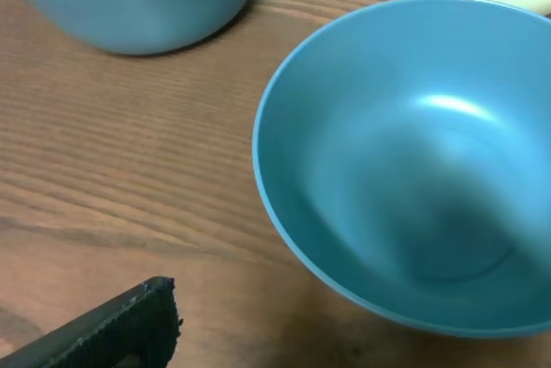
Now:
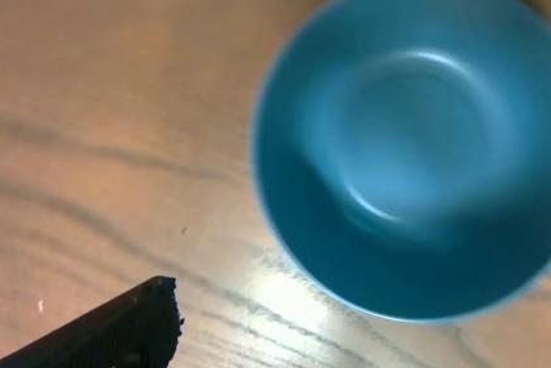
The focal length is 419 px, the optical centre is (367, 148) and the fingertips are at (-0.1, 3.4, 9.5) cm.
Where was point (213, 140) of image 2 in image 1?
[205, 211]
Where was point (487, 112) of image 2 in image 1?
[512, 149]
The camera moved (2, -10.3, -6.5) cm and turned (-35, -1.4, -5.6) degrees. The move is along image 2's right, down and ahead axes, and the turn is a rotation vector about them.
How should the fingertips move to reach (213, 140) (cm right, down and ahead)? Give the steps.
Same point in image 1: (205, 211)
Lens distortion: small
Without the rotation = (205, 211) rotated by (35, 1.4, 5.6) degrees = (207, -78)
Shift in y = -78 − 140 = -218 px
Pixels from centre = -78 − 148 = -226 px
Depth = (focal length × move down − pixels from centre × move ahead) / shift = (419 × (-10.3) − (-226) × (-6.5)) / (-218) = (-4315.7 − 1469) / (-218) = -5784.7 / (-218) = 26.5 cm
Right of the camera = (x − centre x) × depth / focal length = (213 − 367) × 26.5 / 419 = -9.7 cm
Down from the camera = (y − centre y) × depth / focal length = (140 − 148) × 26.5 / 419 = -0.5 cm
Offset = (right, down, depth) − fingertips = (-9.7, -0.5, 26.5) − (-0.1, 3.4, 9.5) = (-9.6, -3.9, 17.0) cm
Between the fingers? no
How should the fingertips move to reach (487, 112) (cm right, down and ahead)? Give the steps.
Same point in image 1: (512, 149)
Lens distortion: small
Without the rotation = (512, 149) rotated by (35, 1.4, 5.6) degrees = (569, -125)
Shift in y = -125 − 112 = -237 px
Pixels from centre = -125 − 148 = -273 px
Depth = (focal length × move down − pixels from centre × move ahead) / shift = (419 × (-10.3) − (-273) × (-6.5)) / (-237) = (-4315.7 − 1774.5) / (-237) = -6090.2 / (-237) = 25.7 cm
Right of the camera = (x − centre x) × depth / focal length = (487 − 367) × 25.7 / 419 = 7.4 cm
Down from the camera = (y − centre y) × depth / focal length = (112 − 148) × 25.7 / 419 = -2.2 cm
Offset = (right, down, depth) − fingertips = (7.4, -2.2, 25.7) − (-0.1, 3.4, 9.5) = (7.5, -5.6, 16.2) cm
Between the fingers? no
